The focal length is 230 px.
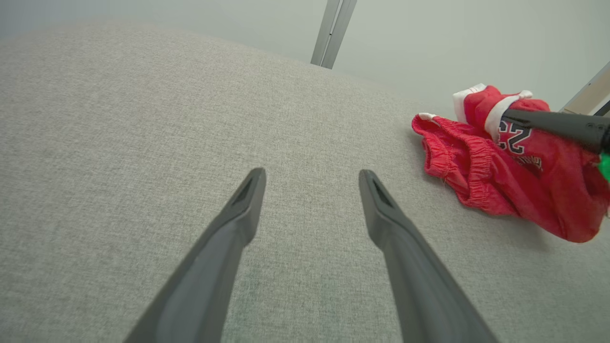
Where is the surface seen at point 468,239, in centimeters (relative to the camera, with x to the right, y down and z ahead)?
(14.9, 7.0, 20.9)

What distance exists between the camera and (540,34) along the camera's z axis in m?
0.697

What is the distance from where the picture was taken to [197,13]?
2.098ft

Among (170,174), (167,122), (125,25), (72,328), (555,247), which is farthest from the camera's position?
(125,25)

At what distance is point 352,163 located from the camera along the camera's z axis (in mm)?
233

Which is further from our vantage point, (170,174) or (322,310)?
(170,174)

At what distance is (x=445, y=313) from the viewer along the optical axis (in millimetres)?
53

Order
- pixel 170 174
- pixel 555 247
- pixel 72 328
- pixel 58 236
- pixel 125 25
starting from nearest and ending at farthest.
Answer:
pixel 72 328
pixel 58 236
pixel 170 174
pixel 555 247
pixel 125 25

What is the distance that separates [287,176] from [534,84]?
3.582ft

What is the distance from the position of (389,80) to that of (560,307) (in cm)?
73.0

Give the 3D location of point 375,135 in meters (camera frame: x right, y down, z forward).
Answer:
(0.085, -0.034, 0.281)

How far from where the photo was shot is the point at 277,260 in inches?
6.09

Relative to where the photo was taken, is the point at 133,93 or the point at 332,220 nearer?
the point at 332,220

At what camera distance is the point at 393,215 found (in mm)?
78

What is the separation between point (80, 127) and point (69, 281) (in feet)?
0.401

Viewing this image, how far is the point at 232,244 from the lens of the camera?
0.071m

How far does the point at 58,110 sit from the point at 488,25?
38.59 inches

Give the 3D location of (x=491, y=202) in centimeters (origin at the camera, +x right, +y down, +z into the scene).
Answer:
(18.2, 3.9, 22.4)

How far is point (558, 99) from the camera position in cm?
86.0

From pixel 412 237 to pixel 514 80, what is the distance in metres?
1.070

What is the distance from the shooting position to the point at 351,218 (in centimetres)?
18.9

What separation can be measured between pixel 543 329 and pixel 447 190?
136 mm

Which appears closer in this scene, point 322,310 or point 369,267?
point 322,310
